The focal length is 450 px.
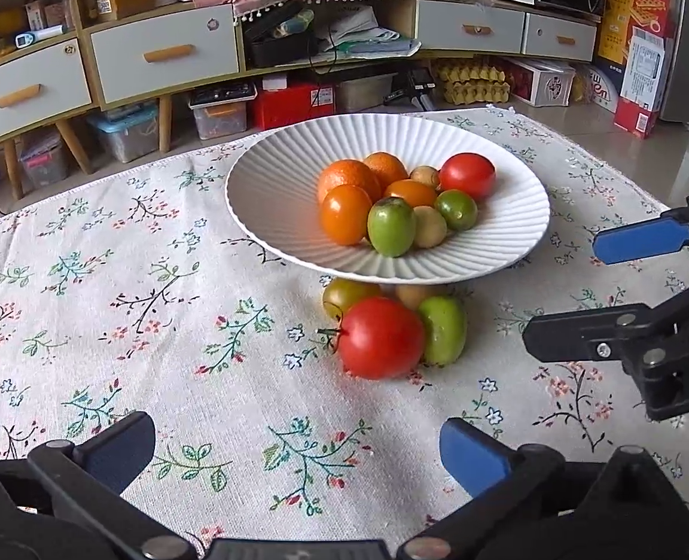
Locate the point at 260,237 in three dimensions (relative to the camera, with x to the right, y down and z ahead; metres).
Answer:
(-0.045, -0.023, 0.235)

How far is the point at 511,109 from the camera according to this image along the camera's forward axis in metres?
0.500

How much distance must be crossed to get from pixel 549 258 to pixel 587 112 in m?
1.767

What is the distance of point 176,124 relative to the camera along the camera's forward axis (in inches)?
45.70

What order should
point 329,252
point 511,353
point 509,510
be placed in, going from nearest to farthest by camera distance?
point 509,510 → point 511,353 → point 329,252

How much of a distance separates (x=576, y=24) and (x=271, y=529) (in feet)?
6.449

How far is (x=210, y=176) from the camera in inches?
13.66

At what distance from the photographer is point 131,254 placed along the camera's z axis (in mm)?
282

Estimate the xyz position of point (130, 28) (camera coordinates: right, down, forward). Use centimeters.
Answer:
(-49.5, -62.5, 86.4)

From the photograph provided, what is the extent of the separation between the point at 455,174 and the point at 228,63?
99.2 centimetres

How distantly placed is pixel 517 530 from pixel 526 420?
6.06 inches

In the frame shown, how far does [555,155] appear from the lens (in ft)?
1.367

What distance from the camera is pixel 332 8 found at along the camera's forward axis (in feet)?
3.702

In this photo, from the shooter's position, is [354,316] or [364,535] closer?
[364,535]

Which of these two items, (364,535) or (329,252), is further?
(329,252)

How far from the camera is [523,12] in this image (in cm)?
129.9

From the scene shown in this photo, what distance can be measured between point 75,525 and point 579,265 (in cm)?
31.5

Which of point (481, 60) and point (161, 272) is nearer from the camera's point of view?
point (161, 272)

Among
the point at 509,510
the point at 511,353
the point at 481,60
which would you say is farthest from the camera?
the point at 481,60

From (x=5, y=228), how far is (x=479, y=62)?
5.154ft

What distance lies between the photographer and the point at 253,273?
0.261 meters

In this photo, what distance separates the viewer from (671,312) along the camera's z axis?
0.106 m

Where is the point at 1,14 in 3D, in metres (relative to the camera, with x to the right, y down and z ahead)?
(-0.866, -0.738, 0.752)
